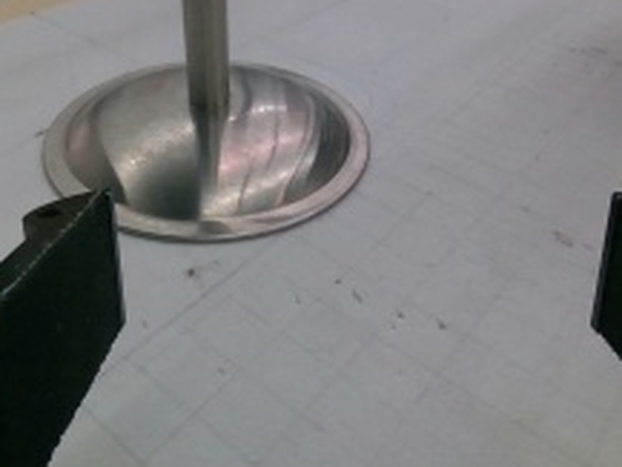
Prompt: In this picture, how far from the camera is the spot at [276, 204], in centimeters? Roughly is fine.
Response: 25 centimeters

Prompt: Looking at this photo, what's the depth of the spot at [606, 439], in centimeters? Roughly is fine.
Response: 19 centimeters

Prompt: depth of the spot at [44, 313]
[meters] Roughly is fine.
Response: 0.08 meters

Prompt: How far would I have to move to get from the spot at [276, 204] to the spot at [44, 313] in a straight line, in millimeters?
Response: 177 millimeters

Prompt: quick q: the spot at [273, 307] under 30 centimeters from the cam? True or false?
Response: true

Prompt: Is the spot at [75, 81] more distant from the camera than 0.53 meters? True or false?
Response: false

